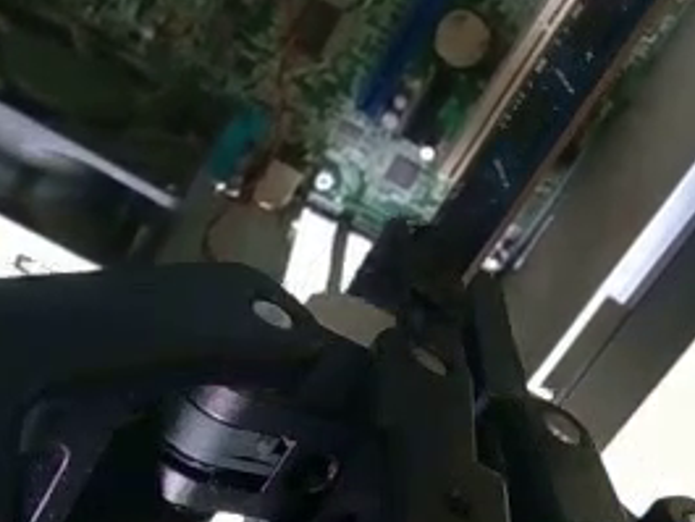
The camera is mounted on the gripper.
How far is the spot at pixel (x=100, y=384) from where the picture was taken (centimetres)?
About 9.1 centimetres from the camera.
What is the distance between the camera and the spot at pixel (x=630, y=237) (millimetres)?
The camera is 260 millimetres from the spot at pixel (x=630, y=237).
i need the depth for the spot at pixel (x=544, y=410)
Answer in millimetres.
Close to 127 millimetres.
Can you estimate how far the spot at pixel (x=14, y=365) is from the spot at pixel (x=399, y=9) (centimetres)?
Just about 31.8 centimetres.
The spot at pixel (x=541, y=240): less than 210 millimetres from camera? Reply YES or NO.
NO.
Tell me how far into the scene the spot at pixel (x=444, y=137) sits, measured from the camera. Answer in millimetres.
It's 401 millimetres away.
